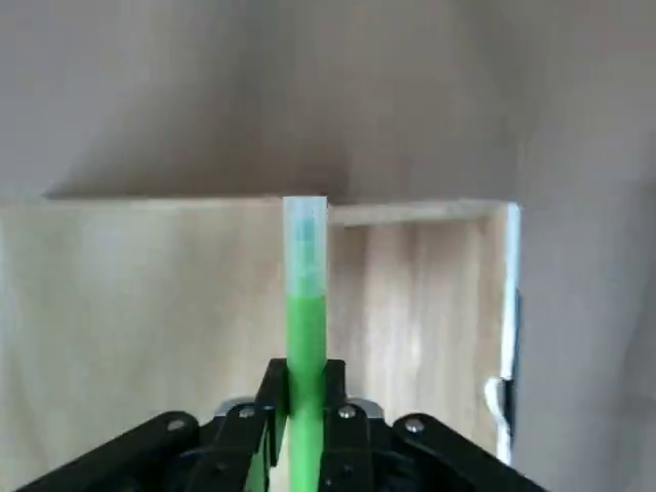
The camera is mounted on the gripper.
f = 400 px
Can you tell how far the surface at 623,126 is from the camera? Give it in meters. Around 0.490 m.
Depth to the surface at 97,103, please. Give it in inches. Approximately 15.1 in.
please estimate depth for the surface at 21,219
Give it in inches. Its depth is about 8.1 in.
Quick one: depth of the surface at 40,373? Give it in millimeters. It's roughly 221 mm from the lens.
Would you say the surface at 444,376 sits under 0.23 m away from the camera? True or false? False
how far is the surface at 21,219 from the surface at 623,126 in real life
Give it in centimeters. Around 61.4 cm, point to point.
